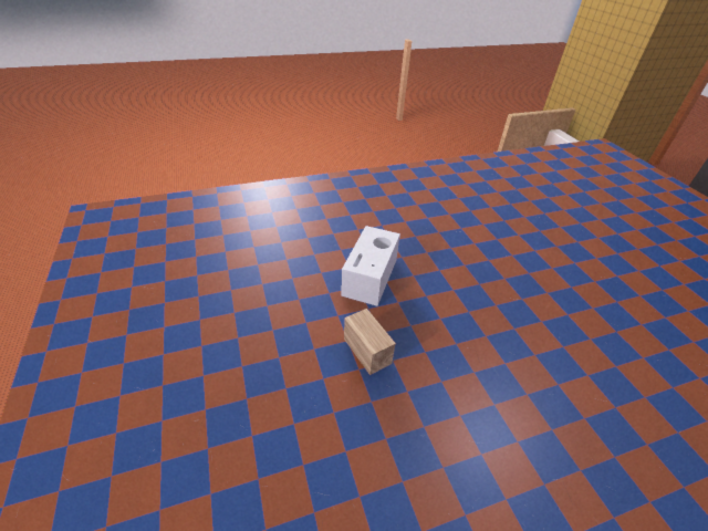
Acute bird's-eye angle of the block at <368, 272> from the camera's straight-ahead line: 17°
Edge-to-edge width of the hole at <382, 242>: 26 millimeters
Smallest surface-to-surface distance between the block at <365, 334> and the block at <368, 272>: 44 millimeters
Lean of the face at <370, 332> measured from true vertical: 90°
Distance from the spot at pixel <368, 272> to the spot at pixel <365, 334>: 93 millimeters
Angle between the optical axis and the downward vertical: 48°
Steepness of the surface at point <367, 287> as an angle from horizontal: 90°
